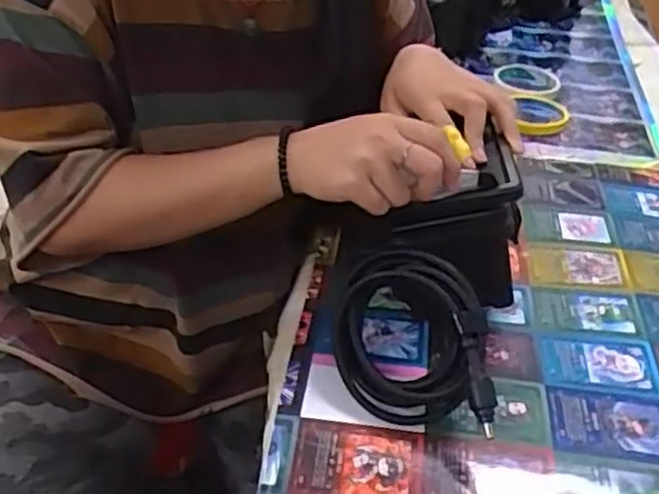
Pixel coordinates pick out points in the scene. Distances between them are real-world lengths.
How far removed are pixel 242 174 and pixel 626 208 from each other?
437mm

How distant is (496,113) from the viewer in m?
0.61

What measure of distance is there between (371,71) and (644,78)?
551 millimetres

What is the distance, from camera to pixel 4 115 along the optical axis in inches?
23.05

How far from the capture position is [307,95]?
693 mm

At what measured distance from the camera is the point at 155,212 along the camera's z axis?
0.58 meters

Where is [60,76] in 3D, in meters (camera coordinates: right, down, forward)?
(-0.202, -0.128, 0.566)

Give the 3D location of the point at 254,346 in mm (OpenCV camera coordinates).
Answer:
(-79, 104, 793)

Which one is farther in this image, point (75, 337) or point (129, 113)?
point (75, 337)

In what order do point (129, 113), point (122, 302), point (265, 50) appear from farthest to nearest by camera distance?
point (122, 302) → point (265, 50) → point (129, 113)

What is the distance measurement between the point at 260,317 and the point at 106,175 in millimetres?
264

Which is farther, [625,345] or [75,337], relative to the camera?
[75,337]

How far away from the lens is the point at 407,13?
75.6cm

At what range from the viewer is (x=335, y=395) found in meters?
0.57

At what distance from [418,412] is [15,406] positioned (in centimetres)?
39.4

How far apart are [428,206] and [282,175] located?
0.11 meters

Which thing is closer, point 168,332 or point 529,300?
point 529,300

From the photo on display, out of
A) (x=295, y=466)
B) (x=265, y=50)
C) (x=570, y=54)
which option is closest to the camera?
(x=295, y=466)

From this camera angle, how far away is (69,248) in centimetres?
60.3

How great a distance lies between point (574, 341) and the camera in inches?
25.02

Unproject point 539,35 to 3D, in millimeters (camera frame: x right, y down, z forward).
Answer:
(320, -323, 1179)

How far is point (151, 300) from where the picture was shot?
735mm

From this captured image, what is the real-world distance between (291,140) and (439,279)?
0.15m
